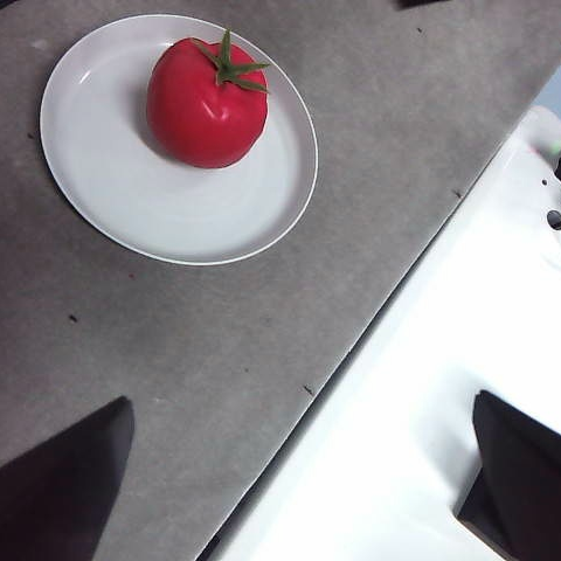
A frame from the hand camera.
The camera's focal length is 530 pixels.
As viewed by the camera, the white plate at (173,210) sits, relative to the gripper fingers, on the left.
As viewed by the camera, the gripper fingers sit, relative to the tomato at (207,104), on the right.
Vertical direction in the photo, the white plate at (173,210) to the tomato at (207,104): up.
